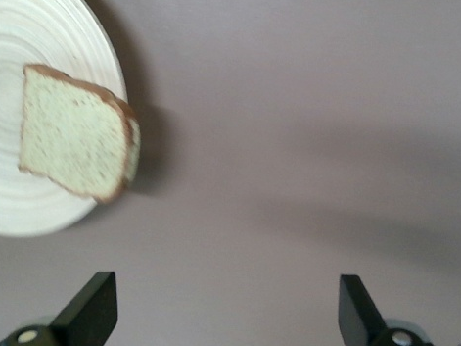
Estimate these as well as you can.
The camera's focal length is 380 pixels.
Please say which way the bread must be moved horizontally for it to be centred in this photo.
right

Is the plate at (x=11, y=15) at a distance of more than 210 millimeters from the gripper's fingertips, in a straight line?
yes

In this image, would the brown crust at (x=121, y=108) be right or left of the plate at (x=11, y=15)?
right

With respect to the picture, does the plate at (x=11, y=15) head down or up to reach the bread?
down

